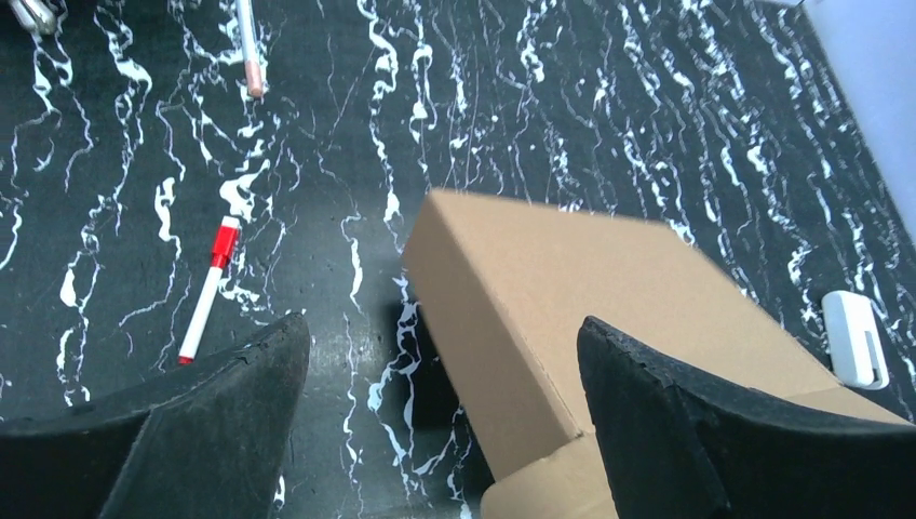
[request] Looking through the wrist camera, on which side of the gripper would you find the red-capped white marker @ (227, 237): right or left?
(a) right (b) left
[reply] (b) left
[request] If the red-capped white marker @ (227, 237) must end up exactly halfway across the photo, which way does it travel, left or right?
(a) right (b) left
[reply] (a) right
